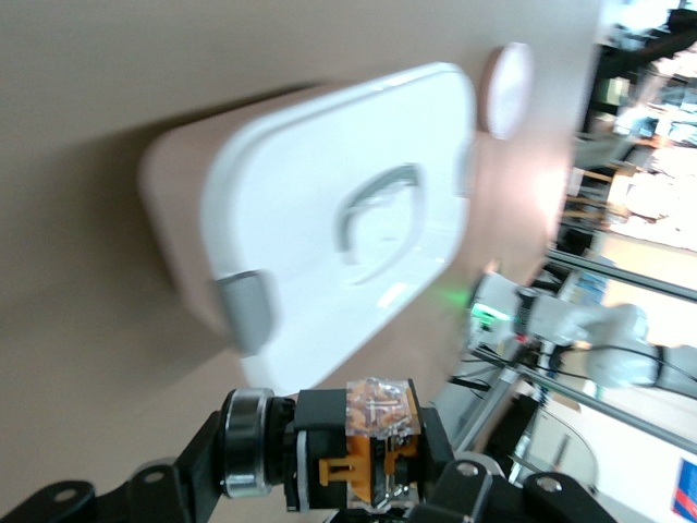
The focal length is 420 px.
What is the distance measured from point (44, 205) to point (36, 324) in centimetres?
9.6

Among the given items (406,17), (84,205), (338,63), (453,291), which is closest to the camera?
(84,205)

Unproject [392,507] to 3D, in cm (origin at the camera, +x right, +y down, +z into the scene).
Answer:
(1.5, 9.1, 15.9)

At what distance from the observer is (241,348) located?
0.300 metres

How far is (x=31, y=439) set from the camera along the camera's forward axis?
35.4 cm

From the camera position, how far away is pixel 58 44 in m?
0.289

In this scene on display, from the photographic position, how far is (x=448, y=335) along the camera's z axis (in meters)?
1.079

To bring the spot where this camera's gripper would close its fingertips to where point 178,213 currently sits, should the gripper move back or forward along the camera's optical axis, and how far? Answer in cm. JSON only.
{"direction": "forward", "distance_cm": 13.5}

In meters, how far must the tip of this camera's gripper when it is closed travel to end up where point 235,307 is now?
0.140

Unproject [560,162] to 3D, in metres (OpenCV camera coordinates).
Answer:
(0.720, -0.358, 1.451)

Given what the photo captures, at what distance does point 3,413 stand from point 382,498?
13.98 inches

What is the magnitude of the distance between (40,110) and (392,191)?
275mm

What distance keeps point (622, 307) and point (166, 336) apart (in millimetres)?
1075

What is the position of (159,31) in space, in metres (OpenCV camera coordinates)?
(-0.155, -0.189, 0.336)

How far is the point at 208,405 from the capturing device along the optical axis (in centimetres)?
50.2

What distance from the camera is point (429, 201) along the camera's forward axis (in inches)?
17.72

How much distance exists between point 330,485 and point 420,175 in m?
0.341

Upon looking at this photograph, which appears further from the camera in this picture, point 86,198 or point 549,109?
point 549,109

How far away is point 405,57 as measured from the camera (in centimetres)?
59.5

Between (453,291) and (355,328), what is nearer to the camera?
(355,328)

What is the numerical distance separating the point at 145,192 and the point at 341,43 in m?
0.288

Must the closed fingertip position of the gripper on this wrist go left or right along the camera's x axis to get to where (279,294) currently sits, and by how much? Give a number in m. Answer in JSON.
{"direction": "left", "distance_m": 0.043}

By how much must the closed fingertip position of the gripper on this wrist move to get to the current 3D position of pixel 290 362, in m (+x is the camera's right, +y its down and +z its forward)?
(-0.040, 0.016, 0.180)

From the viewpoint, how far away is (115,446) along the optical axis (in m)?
0.419

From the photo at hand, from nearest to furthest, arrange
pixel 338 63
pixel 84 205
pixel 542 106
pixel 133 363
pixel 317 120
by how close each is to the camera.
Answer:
pixel 317 120
pixel 84 205
pixel 133 363
pixel 338 63
pixel 542 106

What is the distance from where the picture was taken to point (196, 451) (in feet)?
0.413

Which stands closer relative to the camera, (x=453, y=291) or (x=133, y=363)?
(x=133, y=363)
